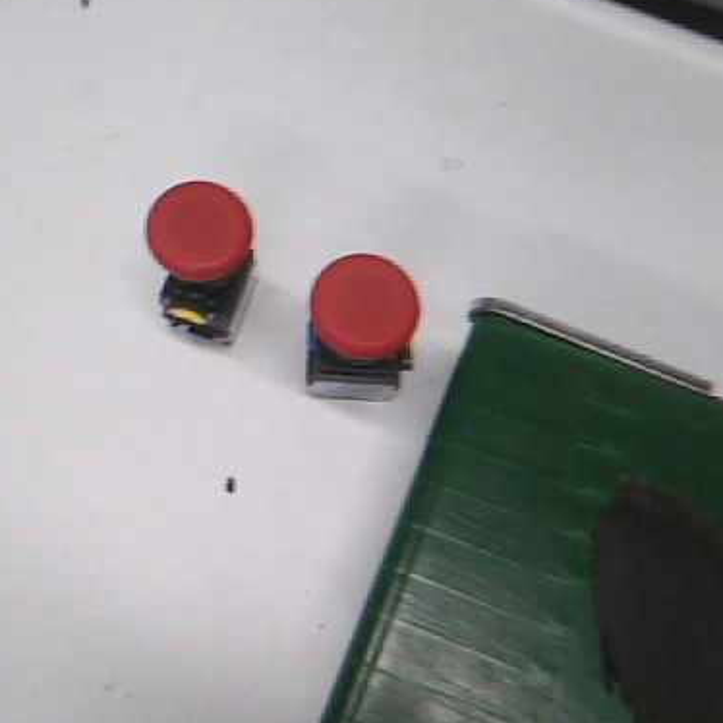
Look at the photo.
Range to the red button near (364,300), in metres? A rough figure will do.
0.32
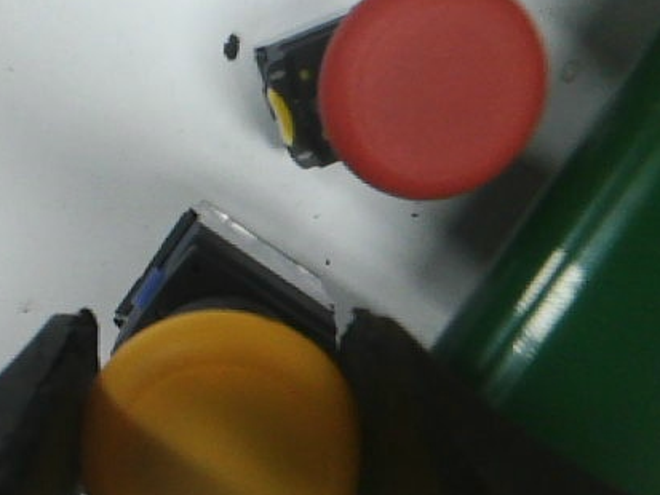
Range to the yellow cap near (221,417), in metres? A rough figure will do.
0.11
